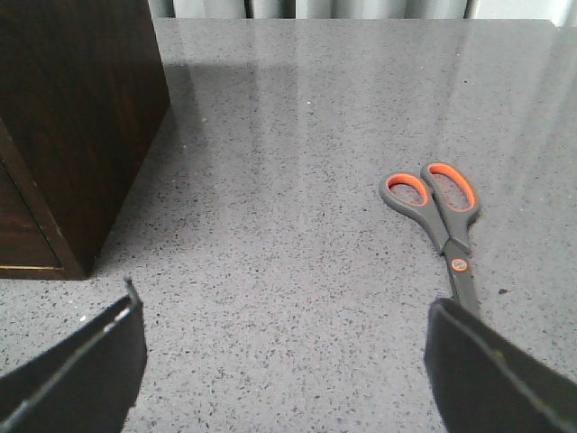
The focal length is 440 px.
Estimate the true distance between point [133, 339] and point [108, 231]. No need to be exact.
Answer:
about 0.28 m
Based on this photo, what's the distance between point [409, 71] and point [29, 33]? No need to be exact.
Answer:
about 0.43 m
How far into the scene is point [409, 71], counting from the camera? No need to be exact.
Answer:
about 0.55 m
